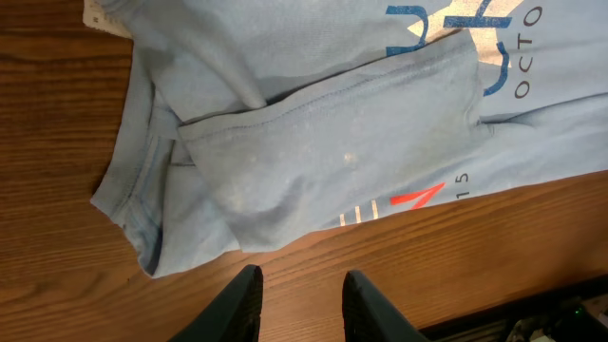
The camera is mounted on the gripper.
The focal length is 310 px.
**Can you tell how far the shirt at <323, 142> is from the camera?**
About 20.5cm.

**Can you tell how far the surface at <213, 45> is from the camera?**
About 17.6cm.

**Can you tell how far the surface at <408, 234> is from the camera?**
About 30.6cm.

